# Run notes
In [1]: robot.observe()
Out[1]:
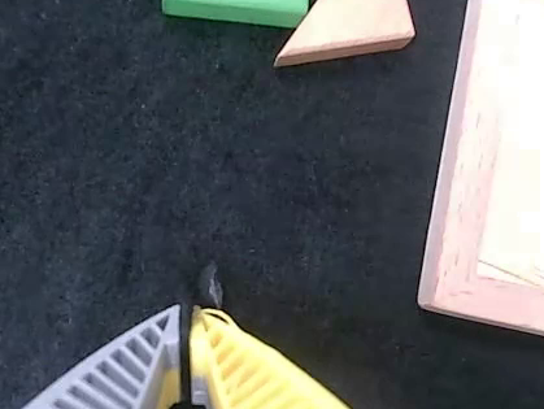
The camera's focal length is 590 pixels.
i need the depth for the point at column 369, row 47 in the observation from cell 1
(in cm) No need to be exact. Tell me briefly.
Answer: Approximately 15 cm.
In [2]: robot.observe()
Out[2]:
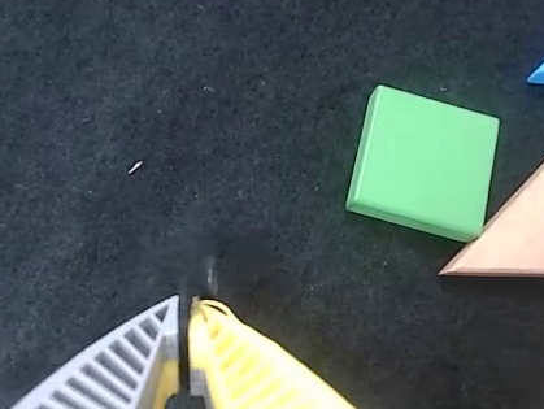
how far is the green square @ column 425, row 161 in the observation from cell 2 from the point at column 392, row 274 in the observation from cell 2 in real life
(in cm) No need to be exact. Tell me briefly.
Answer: roughly 3 cm
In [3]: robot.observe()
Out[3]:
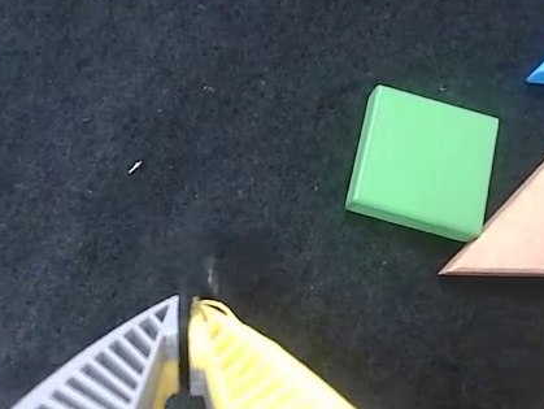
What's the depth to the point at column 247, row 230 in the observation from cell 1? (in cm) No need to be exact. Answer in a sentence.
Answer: The point at column 247, row 230 in the observation from cell 1 sits about 14 cm away.
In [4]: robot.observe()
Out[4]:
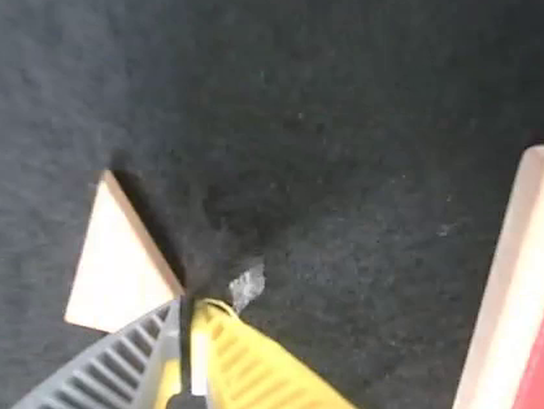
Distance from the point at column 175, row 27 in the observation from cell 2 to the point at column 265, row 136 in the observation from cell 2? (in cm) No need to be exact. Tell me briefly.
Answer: Around 4 cm.
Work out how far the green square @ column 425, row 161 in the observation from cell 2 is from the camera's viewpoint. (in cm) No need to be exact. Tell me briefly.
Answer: Depth: 16 cm.
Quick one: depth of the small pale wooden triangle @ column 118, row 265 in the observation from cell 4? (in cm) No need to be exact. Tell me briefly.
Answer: 12 cm.
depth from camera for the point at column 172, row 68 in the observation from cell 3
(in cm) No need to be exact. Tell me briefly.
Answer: About 17 cm from the camera.
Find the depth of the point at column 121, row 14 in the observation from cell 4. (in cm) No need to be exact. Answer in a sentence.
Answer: I'd estimate 10 cm.
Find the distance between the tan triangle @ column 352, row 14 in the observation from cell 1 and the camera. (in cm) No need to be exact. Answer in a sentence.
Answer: The depth is 15 cm.
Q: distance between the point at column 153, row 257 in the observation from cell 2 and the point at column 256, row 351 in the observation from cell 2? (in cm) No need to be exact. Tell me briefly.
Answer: 5 cm
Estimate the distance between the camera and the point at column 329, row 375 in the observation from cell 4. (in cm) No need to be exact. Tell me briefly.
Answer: Approximately 14 cm.
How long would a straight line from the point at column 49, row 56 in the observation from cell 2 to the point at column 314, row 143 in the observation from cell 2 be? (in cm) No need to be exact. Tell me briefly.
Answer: Roughly 8 cm in a straight line.
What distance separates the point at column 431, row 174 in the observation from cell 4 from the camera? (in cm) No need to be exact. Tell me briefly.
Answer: 12 cm.
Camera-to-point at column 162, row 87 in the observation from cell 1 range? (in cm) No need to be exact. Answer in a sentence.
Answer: Its depth is about 14 cm.
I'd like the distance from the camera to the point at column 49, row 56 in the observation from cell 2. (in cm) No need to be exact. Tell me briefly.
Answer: 16 cm or so.
